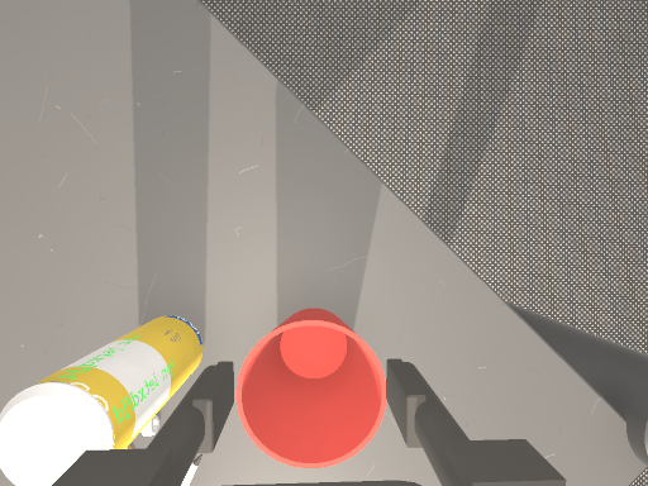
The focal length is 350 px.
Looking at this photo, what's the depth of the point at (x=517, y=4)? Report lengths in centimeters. The camera is 104.2cm from the point at (x=517, y=4).
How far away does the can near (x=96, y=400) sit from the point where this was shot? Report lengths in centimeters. That's 16.0cm.
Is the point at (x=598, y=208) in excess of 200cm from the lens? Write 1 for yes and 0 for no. 0
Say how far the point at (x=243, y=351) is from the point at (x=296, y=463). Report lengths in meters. Just about 0.108m.
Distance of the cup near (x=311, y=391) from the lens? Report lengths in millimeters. The cup near (x=311, y=391) sits about 271mm away.
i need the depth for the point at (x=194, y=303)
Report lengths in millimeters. Maybe 289mm.
